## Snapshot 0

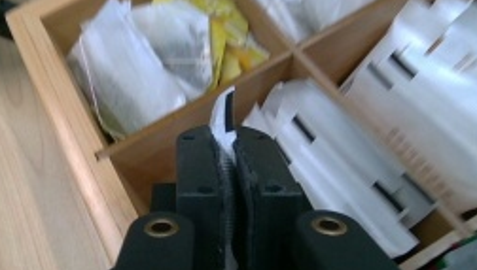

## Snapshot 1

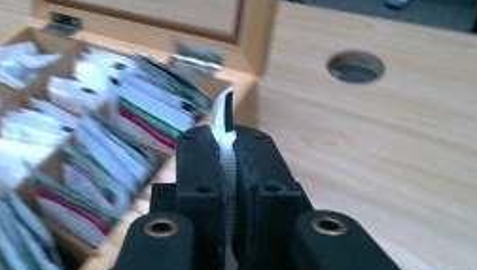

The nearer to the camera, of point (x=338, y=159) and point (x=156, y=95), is point (x=156, y=95).
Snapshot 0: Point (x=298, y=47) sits 5 inches from the camera.
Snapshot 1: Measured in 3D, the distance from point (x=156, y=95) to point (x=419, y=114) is 9 inches.
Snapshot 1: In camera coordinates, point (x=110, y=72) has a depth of 12 inches.
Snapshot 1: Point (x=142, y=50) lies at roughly 12 inches from the camera.
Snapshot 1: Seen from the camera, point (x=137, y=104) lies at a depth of 10 inches.
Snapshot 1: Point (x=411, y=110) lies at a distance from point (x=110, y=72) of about 10 inches.
